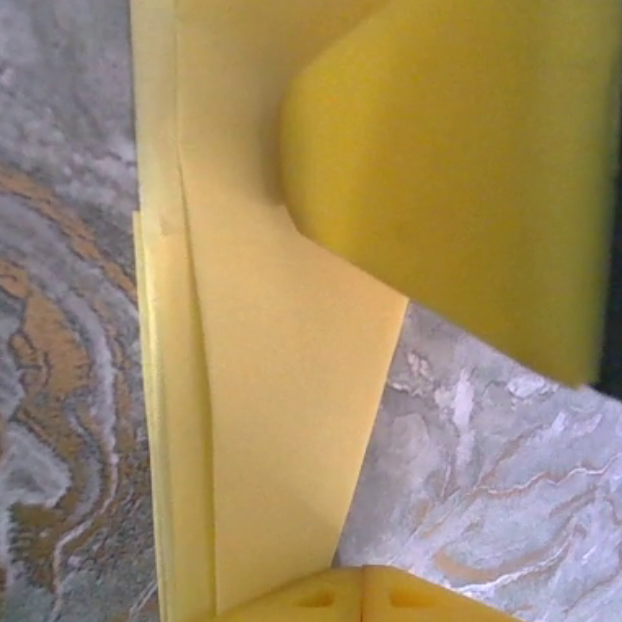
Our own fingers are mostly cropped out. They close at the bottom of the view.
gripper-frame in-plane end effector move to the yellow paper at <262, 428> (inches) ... left: 0.5; up: 1.2
